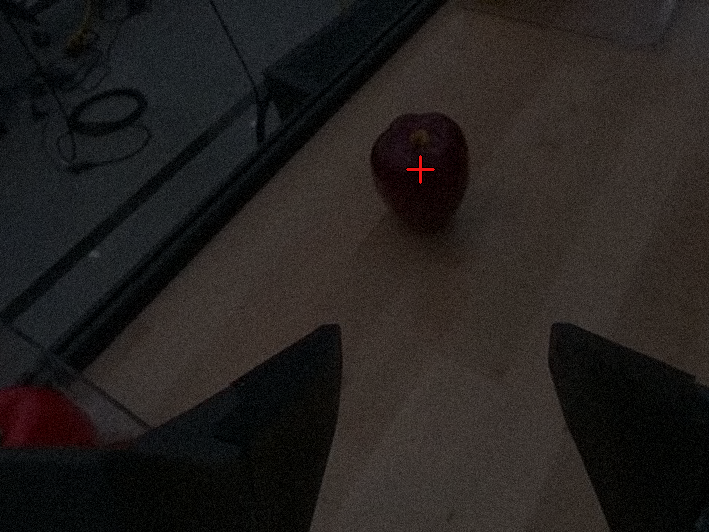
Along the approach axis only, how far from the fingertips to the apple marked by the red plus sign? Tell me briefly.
Still 8.7 inches.

